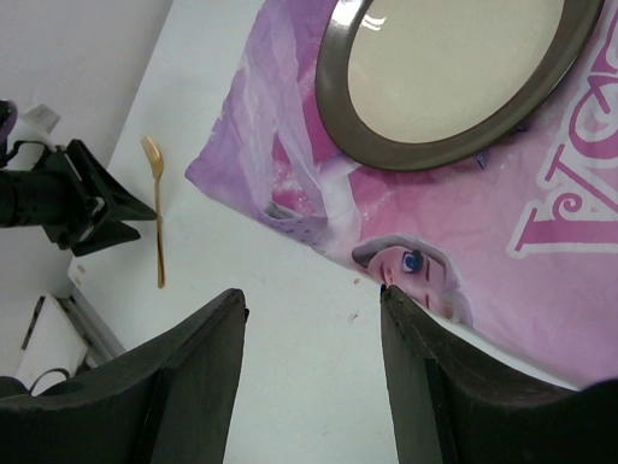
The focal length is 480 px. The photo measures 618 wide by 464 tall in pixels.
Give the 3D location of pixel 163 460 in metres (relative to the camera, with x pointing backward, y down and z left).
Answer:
(-0.076, 0.037, 0.023)

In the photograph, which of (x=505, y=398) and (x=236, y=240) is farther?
(x=236, y=240)

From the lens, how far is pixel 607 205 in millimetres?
251

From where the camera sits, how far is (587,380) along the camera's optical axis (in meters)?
0.234

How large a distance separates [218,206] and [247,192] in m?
0.066

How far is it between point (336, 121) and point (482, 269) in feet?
0.561

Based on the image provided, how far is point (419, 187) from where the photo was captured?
33.1 cm

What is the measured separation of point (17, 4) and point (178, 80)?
0.227m

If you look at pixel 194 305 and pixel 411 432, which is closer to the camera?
pixel 411 432

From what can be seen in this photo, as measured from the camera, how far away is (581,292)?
0.809 ft

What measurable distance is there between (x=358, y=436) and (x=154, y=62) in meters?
0.610

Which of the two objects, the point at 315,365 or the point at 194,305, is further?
the point at 194,305

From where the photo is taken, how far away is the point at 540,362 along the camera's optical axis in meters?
0.251

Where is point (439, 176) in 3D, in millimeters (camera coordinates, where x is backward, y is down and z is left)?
(-323, -38, -89)

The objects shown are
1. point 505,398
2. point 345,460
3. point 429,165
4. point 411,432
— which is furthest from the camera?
point 345,460

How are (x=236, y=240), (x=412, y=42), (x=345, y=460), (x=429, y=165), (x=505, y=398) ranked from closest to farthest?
(x=505, y=398), (x=429, y=165), (x=345, y=460), (x=412, y=42), (x=236, y=240)

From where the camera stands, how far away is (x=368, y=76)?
1.276 ft

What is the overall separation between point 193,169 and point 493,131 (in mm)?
350

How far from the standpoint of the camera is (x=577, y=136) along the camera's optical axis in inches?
10.57

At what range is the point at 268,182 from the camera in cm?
44.5

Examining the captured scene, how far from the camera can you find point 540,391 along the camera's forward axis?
66mm

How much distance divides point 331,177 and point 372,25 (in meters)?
0.134

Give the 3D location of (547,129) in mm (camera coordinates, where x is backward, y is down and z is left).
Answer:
(-282, -62, -145)
